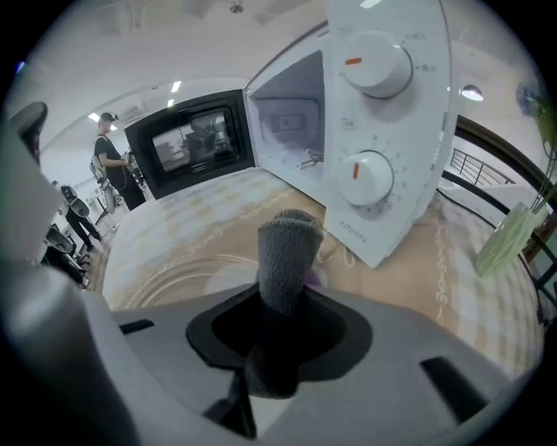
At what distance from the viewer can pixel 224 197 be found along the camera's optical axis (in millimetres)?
292

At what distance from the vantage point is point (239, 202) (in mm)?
269

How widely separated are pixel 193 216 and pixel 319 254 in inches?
9.93

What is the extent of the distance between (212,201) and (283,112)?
357 mm

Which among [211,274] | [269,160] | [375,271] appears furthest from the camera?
[269,160]

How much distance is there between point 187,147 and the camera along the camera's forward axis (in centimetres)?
30.7

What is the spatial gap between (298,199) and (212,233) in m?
0.17

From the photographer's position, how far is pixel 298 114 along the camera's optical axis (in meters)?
0.38

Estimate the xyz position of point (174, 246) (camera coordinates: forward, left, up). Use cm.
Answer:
(18.6, 17.8, -4.5)

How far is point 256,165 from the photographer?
16.44 inches

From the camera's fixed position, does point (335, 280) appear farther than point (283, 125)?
No

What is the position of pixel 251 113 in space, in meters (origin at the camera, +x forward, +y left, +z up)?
(0.314, 0.079, 0.304)

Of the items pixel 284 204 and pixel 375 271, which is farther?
pixel 284 204

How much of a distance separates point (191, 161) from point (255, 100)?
25.6 centimetres

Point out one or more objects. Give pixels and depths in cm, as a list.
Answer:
- plate [178,280]: 13.8 cm
- cloth [286,247]: 7.4 cm

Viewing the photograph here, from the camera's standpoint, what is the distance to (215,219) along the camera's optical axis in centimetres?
23.2

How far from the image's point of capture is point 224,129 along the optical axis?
0.32 m

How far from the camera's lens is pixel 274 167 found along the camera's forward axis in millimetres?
323
